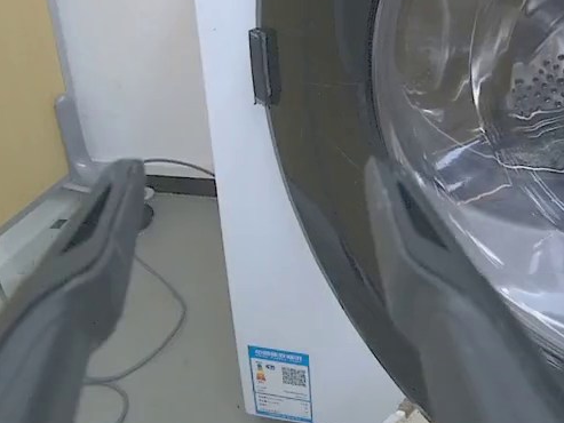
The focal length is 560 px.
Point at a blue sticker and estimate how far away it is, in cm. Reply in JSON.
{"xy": [275, 365], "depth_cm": 62.4}
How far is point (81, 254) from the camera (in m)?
0.085
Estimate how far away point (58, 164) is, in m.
1.176
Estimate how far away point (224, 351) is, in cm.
81.6
